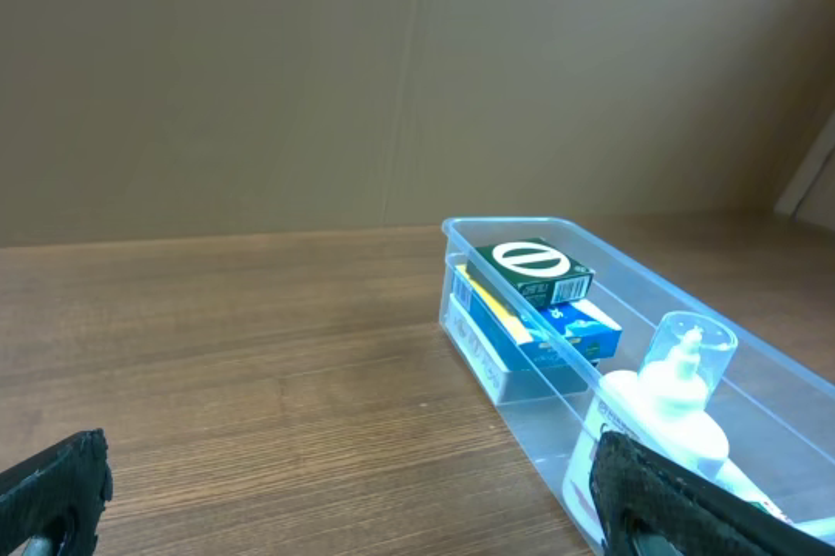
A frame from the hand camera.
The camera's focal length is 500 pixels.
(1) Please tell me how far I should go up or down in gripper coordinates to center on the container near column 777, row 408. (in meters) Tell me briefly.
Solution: Move the gripper 0.119 m down.
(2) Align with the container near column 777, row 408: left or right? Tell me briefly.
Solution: Should be right.
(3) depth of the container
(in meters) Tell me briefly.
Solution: Estimated at 0.284 m.
